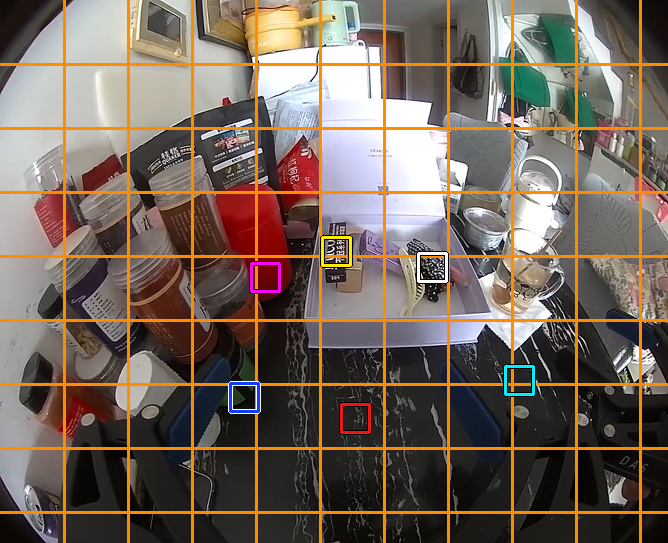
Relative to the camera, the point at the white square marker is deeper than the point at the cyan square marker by nine centimetres.
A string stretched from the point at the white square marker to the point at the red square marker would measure twenty-two centimetres.
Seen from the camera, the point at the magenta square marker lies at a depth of thirty-four centimetres.
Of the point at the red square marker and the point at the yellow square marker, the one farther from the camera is the point at the yellow square marker.
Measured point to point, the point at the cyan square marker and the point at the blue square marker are thirty-four centimetres apart.
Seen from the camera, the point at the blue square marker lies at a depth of twenty-six centimetres.
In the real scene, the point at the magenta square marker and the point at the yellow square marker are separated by ten centimetres, point to point.
